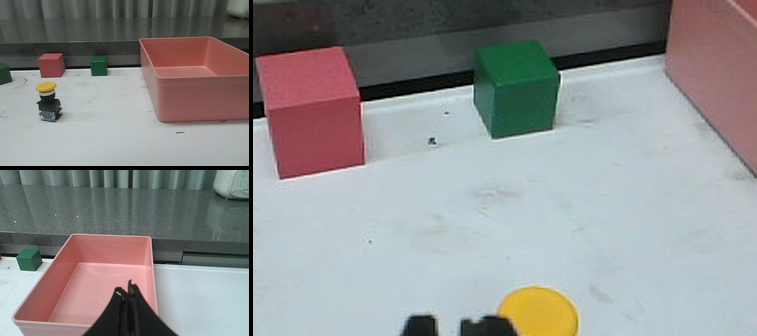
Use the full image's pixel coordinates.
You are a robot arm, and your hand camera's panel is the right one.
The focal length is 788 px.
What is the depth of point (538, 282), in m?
0.480
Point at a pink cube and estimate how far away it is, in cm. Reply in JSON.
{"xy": [313, 111], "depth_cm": 50.8}
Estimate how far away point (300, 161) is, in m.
0.532
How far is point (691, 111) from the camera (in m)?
0.606
